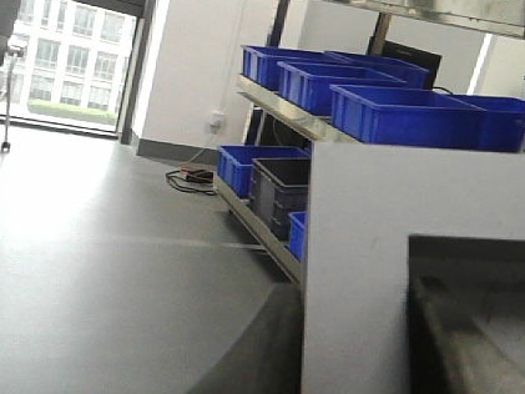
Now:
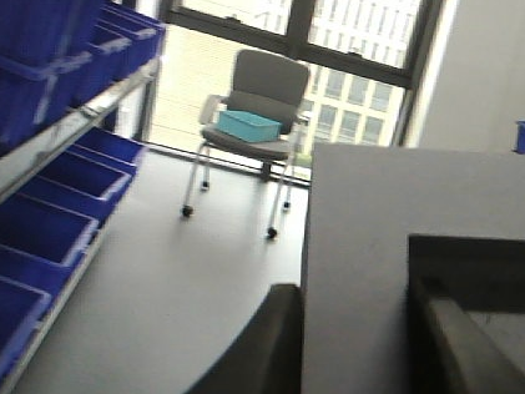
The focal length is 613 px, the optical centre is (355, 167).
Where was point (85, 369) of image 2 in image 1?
out of view
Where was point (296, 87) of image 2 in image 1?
[6, 16]
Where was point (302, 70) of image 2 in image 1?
out of view
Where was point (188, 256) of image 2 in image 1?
out of view
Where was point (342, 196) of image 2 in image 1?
moved
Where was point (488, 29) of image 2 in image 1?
out of view
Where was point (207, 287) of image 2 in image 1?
out of view
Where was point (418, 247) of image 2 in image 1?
moved
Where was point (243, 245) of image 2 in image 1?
out of view
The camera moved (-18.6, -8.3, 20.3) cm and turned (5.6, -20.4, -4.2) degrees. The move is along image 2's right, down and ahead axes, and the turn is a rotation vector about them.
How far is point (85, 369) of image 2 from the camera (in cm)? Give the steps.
Same point in image 1: out of view, so can't triangulate
Depth by eye ≈ 175.7 cm
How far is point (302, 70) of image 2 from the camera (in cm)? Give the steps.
Same point in image 1: out of view, so can't triangulate
Depth by eye ≈ 355.7 cm
